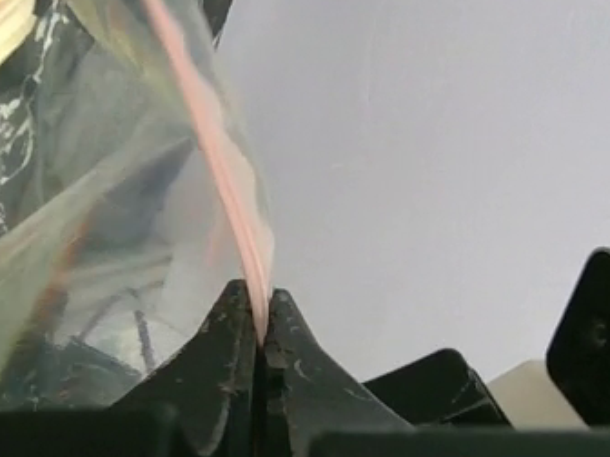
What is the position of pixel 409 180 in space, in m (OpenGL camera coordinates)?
(0.102, 0.048, -0.703)

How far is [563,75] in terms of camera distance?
25.97 inches

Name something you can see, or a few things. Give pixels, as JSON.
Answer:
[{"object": "zip-top bag", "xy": [53, 191]}]

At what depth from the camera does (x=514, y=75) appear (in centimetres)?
67.0

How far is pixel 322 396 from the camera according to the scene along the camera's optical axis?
91 mm

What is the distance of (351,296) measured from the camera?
731mm

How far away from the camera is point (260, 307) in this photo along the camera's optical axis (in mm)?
132

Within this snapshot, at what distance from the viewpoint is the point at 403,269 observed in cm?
71.3

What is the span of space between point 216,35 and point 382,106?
0.577ft

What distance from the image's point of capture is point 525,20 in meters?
0.664

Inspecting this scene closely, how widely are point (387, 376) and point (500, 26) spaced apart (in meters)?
0.565

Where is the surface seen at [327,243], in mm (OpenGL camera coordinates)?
(22, -16, -730)

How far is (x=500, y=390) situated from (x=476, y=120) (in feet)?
1.709

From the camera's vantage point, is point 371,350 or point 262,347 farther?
point 371,350

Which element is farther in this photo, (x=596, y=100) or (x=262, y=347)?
(x=596, y=100)

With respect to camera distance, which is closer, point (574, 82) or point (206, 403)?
point (206, 403)

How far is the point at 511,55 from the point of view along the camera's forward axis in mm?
669
